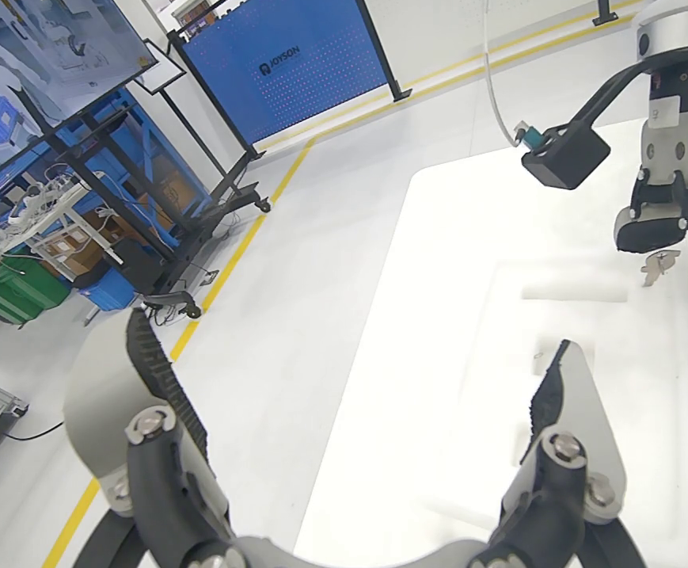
Is the key near (655, 265) more in the foreground than point (239, 446)? Return a boolean.
true
Give me the range from the camera to point (283, 339). Report lengths in cm. Just the number.
162
Along the viewing direction, how far away is point (454, 118) (cm)? Just the number.
240
depth of point (319, 184)
Report lengths in cm. Just the number.
265
Please give distance of the key near (655, 265) from point (66, 15). Report lengths in cm. Just the number.
277
